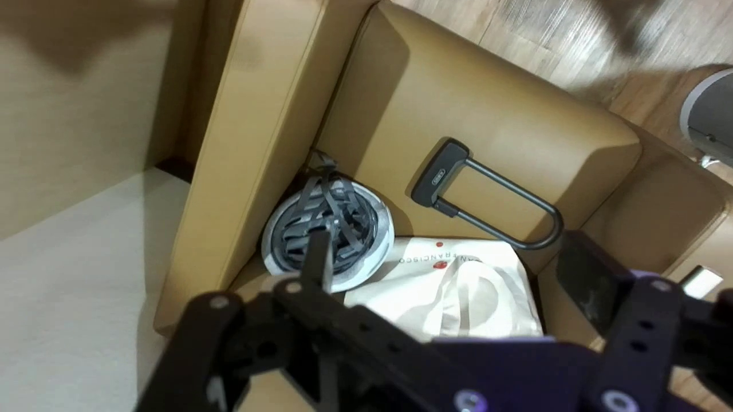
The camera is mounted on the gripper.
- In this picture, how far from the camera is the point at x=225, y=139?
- About 61.0 cm
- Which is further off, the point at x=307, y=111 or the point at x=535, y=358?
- The point at x=307, y=111
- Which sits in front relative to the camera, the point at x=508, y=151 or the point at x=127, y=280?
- The point at x=508, y=151
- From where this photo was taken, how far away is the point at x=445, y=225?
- About 84.9 cm
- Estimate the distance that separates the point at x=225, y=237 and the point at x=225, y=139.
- About 16.7 cm
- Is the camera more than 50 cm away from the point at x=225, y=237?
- Yep
